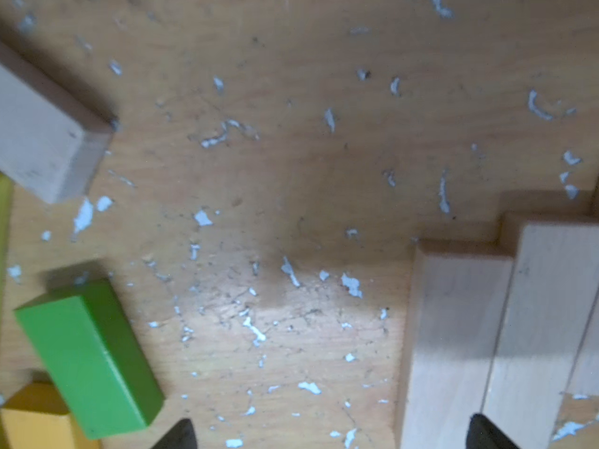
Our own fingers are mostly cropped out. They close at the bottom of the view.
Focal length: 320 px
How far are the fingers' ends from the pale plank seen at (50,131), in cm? 11.9 centimetres
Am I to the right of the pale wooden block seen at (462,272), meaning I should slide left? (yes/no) no
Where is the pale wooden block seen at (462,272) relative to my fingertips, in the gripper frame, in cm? 4.6 centimetres to the right, then 3.5 centimetres up, then 3.0 centimetres forward
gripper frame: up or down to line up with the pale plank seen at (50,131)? up
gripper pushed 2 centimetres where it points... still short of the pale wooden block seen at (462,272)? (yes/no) yes
